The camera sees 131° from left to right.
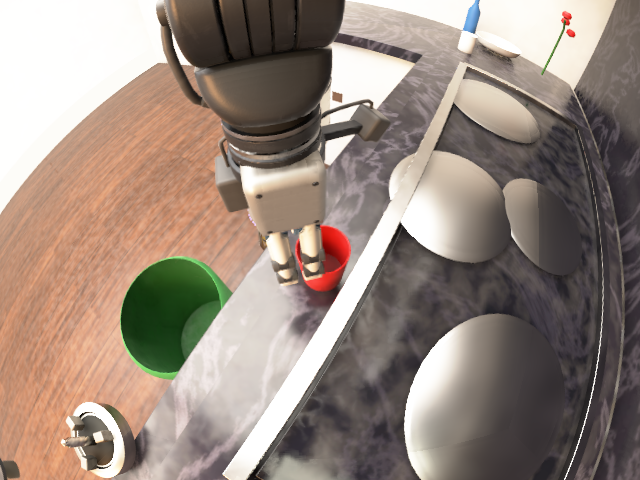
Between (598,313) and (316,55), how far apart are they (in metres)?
0.650

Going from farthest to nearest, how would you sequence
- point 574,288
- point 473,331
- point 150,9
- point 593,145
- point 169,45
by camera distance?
point 150,9, point 593,145, point 574,288, point 473,331, point 169,45

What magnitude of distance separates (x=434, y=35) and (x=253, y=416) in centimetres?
154.6

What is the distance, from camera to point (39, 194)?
175.1 centimetres

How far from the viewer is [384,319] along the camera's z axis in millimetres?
371

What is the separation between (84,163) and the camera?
1.900 meters

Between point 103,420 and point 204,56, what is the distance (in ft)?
1.572

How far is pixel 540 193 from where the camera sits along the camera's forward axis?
0.479 m

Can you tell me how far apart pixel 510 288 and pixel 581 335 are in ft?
0.652

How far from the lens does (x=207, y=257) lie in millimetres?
1440

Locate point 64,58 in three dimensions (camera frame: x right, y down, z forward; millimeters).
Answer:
(-3551, -2522, 2096)

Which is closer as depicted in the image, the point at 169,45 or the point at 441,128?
the point at 169,45

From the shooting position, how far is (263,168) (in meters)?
0.162

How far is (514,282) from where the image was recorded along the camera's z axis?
0.392m

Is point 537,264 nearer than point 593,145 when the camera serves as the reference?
Yes

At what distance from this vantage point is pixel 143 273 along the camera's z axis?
861mm

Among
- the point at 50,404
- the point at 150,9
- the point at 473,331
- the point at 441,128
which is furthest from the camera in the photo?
the point at 150,9

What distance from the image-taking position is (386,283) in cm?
39.7

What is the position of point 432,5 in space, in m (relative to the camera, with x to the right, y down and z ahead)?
(0.693, -1.444, 1.191)

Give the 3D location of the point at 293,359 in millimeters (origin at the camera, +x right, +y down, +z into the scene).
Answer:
(-37, 168, 367)

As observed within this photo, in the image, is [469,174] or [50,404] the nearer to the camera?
[469,174]

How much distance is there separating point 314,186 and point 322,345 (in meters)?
0.239

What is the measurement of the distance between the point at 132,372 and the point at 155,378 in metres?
0.153
